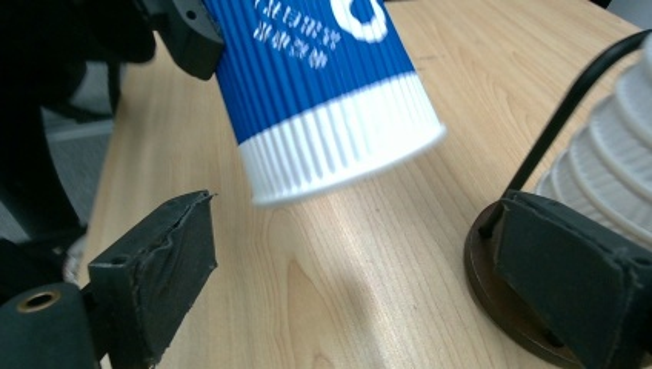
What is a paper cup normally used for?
Holding drinks
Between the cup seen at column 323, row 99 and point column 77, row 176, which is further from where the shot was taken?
point column 77, row 176
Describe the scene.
A blue and white ribbed paper cup is tilted above a light wood-grain table, near a dark gripper arm at the top left. On the right, a stack of white ribbed items sits in a holder with a dark round base and a thin black wire. Black gripper jaws show at the lower left and right edges.
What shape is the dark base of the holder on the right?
Round, like a disc
